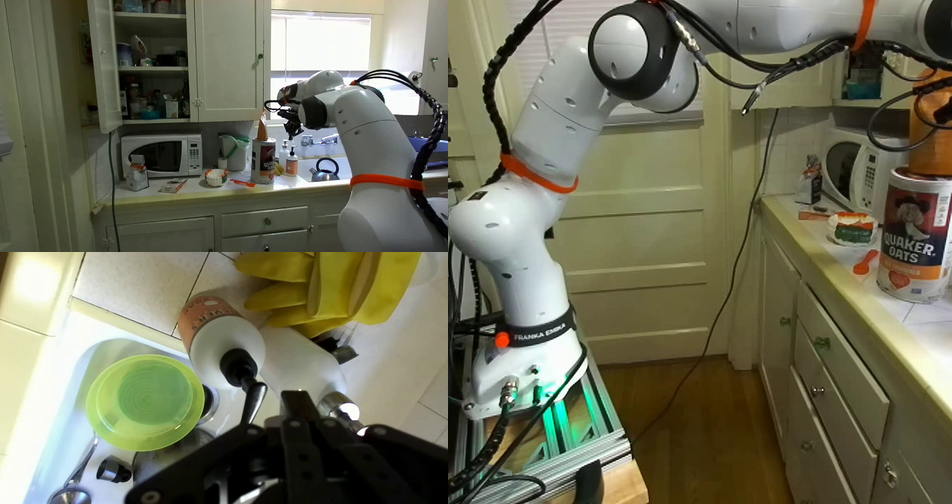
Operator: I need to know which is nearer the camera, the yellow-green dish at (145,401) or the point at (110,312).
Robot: the point at (110,312)
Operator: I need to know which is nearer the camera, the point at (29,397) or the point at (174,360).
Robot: the point at (29,397)
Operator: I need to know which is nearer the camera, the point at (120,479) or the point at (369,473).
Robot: the point at (369,473)
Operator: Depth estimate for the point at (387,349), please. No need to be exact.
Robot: roughly 45 cm
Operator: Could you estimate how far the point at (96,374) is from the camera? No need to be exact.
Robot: roughly 50 cm
